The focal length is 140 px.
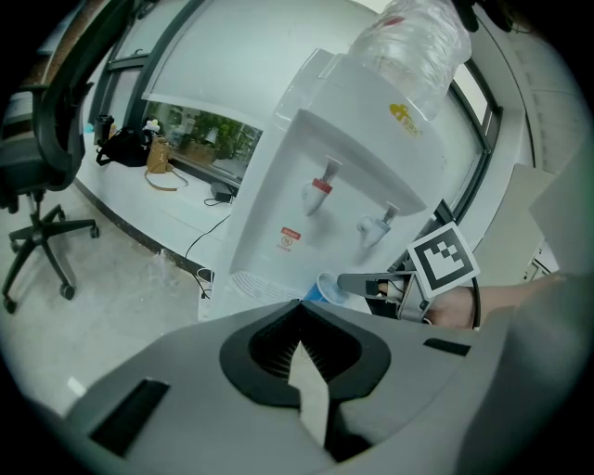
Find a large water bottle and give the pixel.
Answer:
(412, 42)

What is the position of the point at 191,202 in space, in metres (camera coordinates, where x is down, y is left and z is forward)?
(-0.137, 0.431, 0.485)

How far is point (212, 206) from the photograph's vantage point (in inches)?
21.32

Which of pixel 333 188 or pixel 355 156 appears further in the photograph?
pixel 333 188

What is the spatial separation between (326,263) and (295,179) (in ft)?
0.55

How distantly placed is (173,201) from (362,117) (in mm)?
673

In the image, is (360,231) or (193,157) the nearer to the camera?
(360,231)

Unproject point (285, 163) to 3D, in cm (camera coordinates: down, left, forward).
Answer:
(-9.9, 1.6, 17.9)

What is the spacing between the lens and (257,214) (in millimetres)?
208

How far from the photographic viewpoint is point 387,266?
24.4 cm

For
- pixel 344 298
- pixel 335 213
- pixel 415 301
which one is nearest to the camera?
pixel 415 301

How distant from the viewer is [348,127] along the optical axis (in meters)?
0.14

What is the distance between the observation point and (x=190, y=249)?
55.8 centimetres

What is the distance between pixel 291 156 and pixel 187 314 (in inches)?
27.97

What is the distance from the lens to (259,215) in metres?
0.21

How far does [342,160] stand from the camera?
0.19 metres

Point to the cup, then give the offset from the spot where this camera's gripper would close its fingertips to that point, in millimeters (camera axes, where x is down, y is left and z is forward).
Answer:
(329,288), offset (49, -56, 152)

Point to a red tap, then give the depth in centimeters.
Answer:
(319, 186), 16.1 centimeters

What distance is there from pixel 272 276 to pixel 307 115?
28.0cm

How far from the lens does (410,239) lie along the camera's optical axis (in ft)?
0.71
